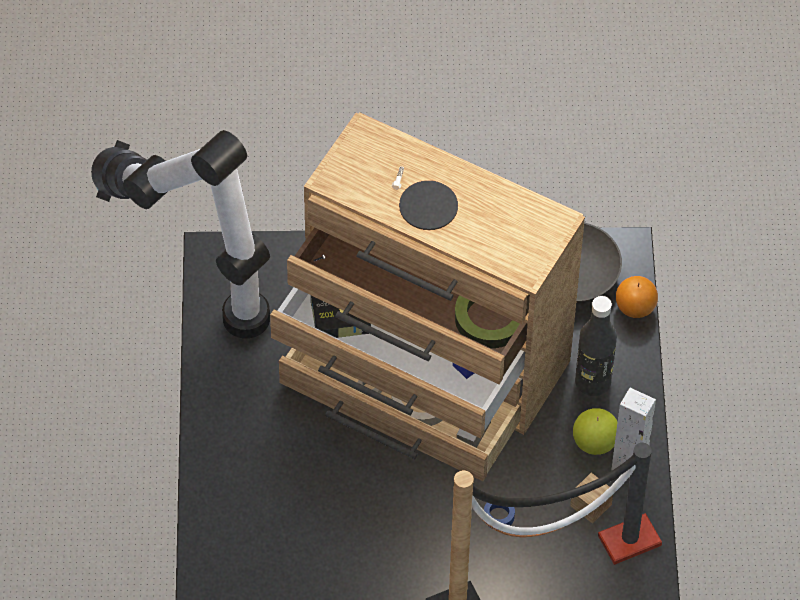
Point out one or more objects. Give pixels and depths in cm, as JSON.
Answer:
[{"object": "bottle", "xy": [596, 350], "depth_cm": 508.6}, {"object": "box", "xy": [632, 425], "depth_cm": 498.3}]

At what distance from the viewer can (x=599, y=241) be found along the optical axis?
17.535ft

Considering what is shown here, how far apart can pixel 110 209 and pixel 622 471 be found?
1.92m

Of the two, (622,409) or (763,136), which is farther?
(763,136)

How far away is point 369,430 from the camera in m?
5.10

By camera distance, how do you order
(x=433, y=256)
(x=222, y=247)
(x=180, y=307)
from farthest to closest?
(x=180, y=307) → (x=222, y=247) → (x=433, y=256)

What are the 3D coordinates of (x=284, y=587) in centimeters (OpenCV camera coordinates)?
(-18.3, 45.4, 500.2)

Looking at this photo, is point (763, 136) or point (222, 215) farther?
point (763, 136)

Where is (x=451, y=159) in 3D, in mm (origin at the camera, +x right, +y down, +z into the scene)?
(81, -220, 4948)

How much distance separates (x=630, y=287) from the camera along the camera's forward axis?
5.24m

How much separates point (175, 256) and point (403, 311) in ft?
5.09

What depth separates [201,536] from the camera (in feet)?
16.57

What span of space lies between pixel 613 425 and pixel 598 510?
0.474 feet

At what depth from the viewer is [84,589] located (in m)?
5.96

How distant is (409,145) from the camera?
4962mm

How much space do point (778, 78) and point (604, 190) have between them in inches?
18.68

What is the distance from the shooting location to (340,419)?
16.779 ft

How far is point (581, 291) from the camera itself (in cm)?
530.9
